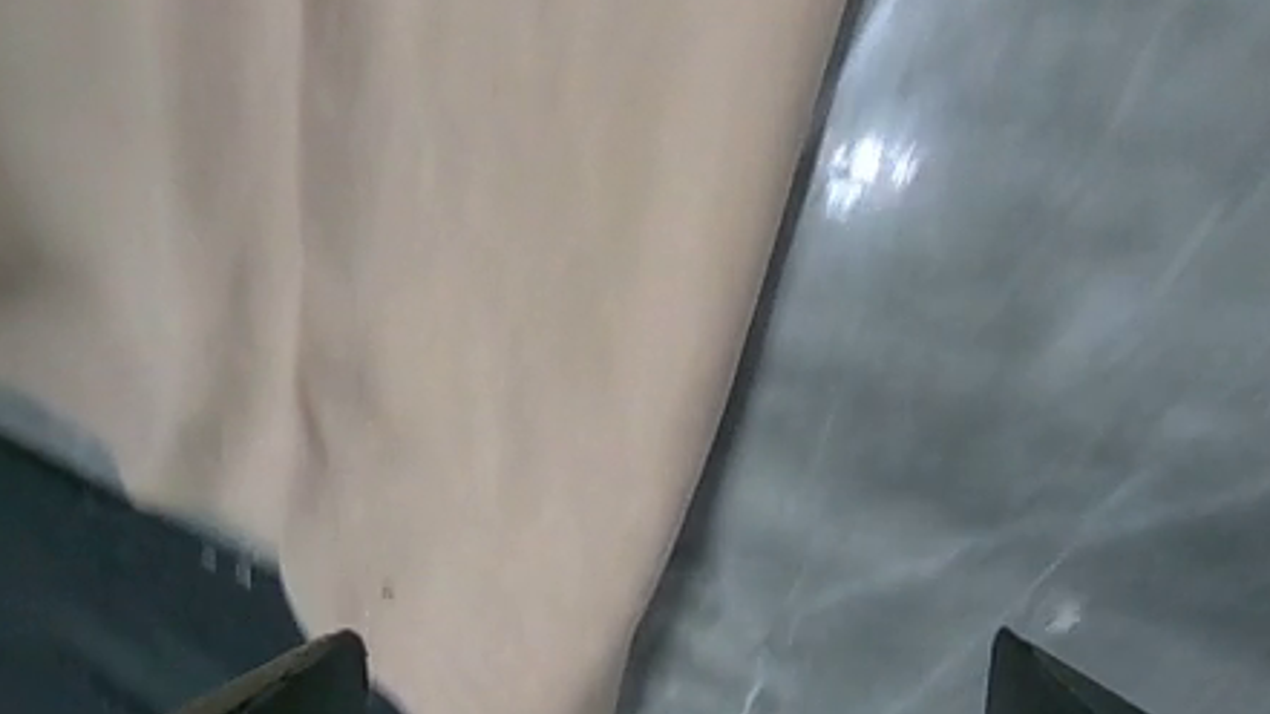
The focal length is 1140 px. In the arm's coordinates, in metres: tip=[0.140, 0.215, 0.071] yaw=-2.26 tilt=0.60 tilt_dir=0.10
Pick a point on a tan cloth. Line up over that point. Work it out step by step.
Tan cloth: pixel (347, 168)
Where the gripper would land: (836, 489)
Gap right in the image ≈ -0.100 m
Gap up in the image ≈ 0.049 m
Image right, in the arm's axes = (cos(yaw), sin(yaw)) = (cos(-2.26), sin(-2.26)) = (-0.636, -0.772)
Image up, in the arm's axes = (-sin(yaw), cos(yaw)) = (0.772, -0.636)
Move = gap right · image right + gap up · image up = -0.100 · (-0.636, -0.772) + 0.049 · (0.772, -0.636) = (0.101, 0.046) m
Target = tip + move = (0.140, 0.215) + (0.101, 0.046) = (0.241, 0.261) m
Length of the move = √(0.101² + 0.046²) = 0.111 m
Lined up before moving (within 0.02 m)? 0.111 ≥ 0.02, so no
